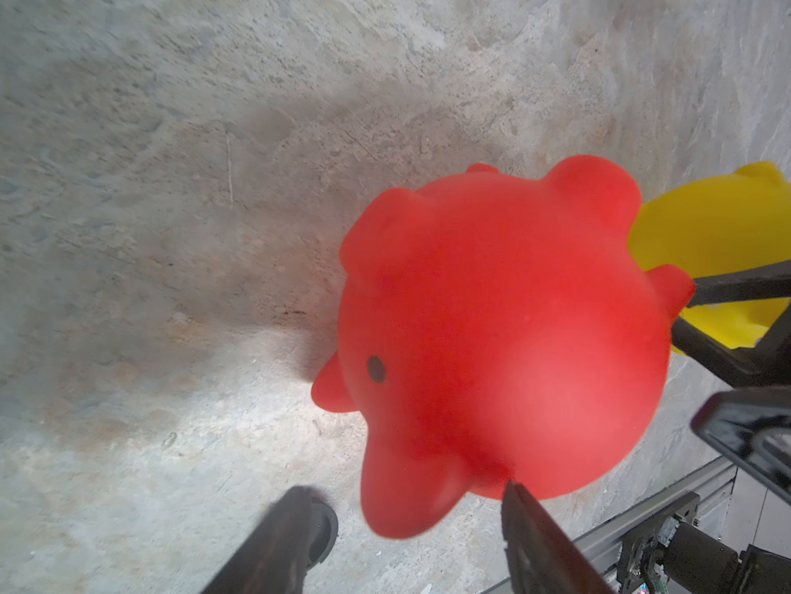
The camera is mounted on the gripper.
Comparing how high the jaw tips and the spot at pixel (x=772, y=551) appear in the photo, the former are higher.
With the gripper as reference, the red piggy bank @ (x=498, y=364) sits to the right.
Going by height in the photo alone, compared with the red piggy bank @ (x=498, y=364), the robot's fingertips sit lower.
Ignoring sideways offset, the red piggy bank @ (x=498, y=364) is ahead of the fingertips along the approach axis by 0.3 inches.
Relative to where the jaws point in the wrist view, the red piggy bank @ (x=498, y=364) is 1.4 inches up.
